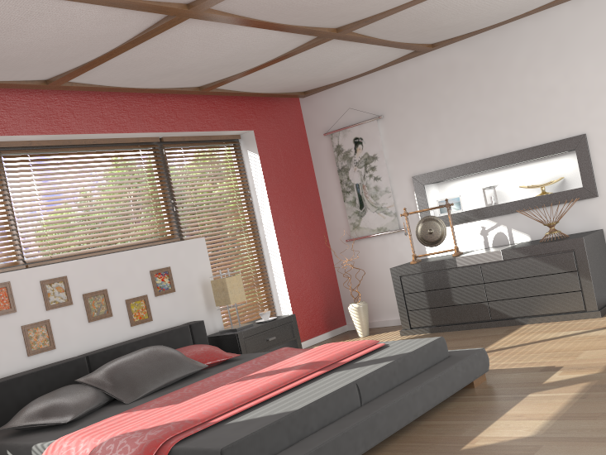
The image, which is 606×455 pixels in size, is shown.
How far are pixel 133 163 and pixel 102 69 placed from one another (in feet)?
4.08

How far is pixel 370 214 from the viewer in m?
7.13

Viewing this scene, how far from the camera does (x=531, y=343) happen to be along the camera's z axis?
16.2 ft

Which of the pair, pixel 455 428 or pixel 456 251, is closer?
pixel 455 428

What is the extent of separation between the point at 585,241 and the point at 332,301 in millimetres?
2741

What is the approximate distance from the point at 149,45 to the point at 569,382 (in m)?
3.10

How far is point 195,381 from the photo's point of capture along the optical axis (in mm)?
4407

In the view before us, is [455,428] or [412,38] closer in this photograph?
[455,428]

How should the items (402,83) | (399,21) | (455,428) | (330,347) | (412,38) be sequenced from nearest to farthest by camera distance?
(455,428) → (330,347) → (399,21) → (412,38) → (402,83)

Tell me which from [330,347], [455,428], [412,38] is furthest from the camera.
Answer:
[412,38]

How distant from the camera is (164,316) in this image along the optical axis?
5.57 metres

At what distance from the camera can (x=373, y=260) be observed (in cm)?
719

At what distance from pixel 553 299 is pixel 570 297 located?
13 cm

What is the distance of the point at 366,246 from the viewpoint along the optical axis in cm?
722

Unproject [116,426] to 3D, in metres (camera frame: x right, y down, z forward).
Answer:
(-0.88, 0.94, 3.44)

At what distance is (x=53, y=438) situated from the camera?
3.62 meters

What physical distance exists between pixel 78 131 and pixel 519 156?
11.6ft

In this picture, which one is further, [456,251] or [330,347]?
[456,251]

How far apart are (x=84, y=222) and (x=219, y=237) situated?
136 centimetres

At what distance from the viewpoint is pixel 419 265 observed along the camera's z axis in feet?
20.5

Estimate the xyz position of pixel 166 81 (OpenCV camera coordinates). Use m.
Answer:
(-0.99, -1.06, 5.37)

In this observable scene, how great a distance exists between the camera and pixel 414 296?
6309 millimetres

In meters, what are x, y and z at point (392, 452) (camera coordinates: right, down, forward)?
(0.40, 1.01, 3.26)
